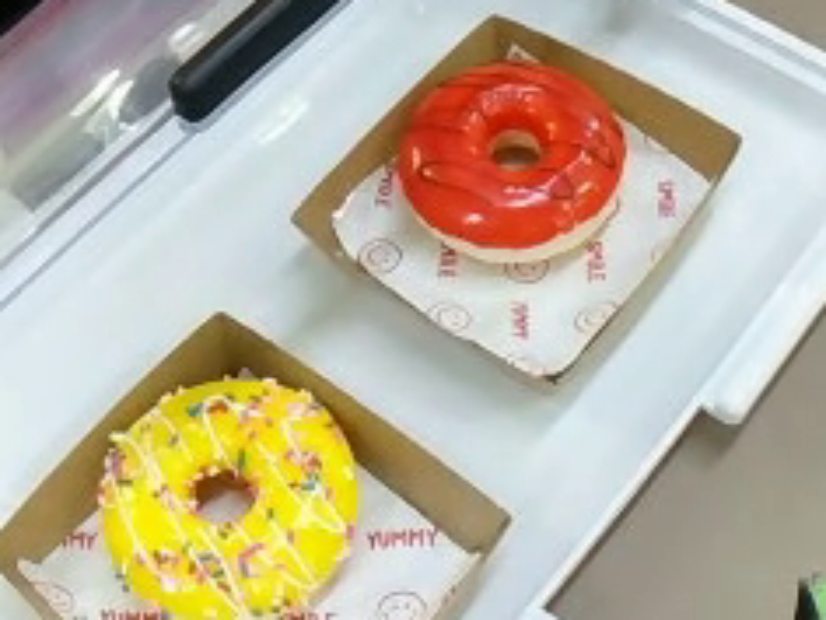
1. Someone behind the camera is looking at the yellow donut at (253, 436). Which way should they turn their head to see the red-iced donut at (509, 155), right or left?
Right.
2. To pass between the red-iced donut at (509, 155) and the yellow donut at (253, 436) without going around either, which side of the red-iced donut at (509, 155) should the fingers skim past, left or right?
Left.
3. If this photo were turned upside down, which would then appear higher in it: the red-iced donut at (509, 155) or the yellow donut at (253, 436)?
The yellow donut.
